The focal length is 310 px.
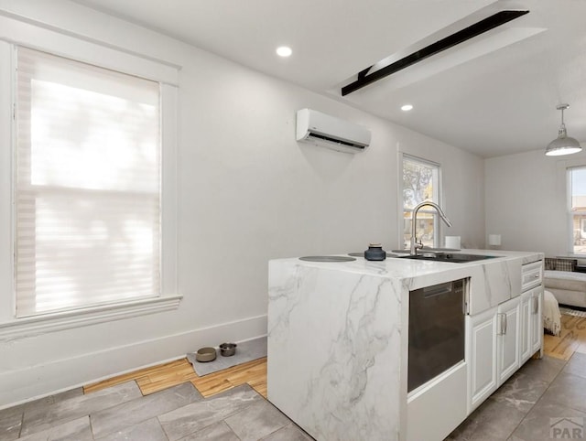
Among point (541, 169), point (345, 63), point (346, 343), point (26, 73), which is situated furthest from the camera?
point (541, 169)

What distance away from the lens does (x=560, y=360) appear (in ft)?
8.21

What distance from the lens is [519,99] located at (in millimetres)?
3457

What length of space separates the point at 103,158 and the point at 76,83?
1.63 ft

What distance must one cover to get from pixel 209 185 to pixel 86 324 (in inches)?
51.4

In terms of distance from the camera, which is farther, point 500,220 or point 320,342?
point 500,220

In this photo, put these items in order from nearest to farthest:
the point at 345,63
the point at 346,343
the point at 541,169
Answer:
the point at 346,343 < the point at 345,63 < the point at 541,169

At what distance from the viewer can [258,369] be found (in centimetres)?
228

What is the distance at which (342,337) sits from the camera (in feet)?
4.70

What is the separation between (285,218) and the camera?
10.2ft

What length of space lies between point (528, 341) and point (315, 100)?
9.58ft

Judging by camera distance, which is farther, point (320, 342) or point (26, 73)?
point (26, 73)

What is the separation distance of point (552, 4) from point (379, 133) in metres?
2.22

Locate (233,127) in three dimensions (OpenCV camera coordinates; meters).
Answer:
(-0.53, -0.83, 2.76)

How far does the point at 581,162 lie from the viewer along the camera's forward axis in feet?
17.4

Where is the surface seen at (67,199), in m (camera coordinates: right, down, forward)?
(-1.45, -0.13, 2.00)

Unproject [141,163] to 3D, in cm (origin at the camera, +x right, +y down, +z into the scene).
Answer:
(-112, -42, 229)

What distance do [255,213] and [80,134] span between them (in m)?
1.44

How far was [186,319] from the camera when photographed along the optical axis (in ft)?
8.12

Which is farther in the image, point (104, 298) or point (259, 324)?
point (259, 324)

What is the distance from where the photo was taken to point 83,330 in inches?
80.4

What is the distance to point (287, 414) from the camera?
1.72 meters

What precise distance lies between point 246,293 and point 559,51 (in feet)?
10.8
